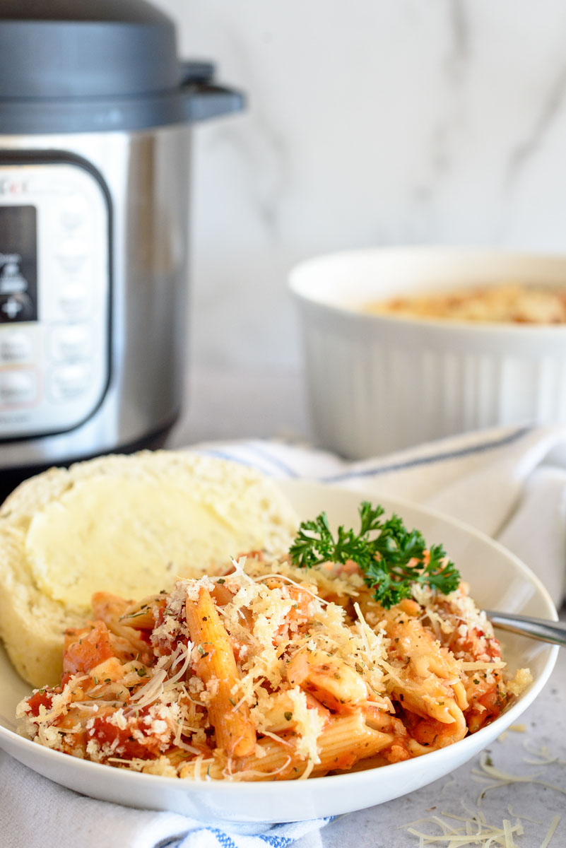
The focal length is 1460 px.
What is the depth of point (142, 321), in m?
0.74
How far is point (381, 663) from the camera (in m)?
0.54
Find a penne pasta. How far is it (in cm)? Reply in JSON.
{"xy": [272, 677], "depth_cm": 52.6}
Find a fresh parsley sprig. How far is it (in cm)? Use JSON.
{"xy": [377, 555], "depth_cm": 59.5}
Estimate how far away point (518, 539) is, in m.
0.69
